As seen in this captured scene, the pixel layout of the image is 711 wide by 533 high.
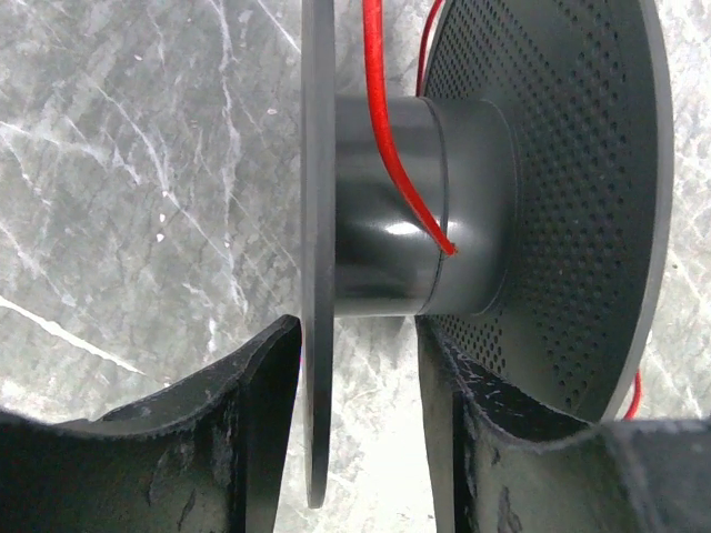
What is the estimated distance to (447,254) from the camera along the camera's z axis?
0.489 ft

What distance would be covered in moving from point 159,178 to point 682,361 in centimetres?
34.8

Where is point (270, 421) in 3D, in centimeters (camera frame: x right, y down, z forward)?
(-2.1, 3.9, 12.1)

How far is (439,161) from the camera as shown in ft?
0.488

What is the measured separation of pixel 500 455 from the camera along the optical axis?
0.060 metres

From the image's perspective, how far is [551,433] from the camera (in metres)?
0.064

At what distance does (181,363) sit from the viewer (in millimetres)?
269

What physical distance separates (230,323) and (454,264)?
160mm

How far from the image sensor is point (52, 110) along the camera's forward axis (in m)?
0.260

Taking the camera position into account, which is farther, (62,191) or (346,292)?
(62,191)

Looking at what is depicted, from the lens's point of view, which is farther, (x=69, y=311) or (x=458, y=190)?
(x=69, y=311)

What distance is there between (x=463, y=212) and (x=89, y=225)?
210 millimetres

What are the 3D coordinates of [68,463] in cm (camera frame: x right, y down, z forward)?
(-2.7, 1.8, 4.6)

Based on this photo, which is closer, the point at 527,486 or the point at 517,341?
the point at 527,486

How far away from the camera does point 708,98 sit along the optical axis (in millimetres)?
310

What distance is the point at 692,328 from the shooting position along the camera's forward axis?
0.309 m

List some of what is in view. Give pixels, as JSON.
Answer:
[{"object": "red wire", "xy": [376, 89]}]

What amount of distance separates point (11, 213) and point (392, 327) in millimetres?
213
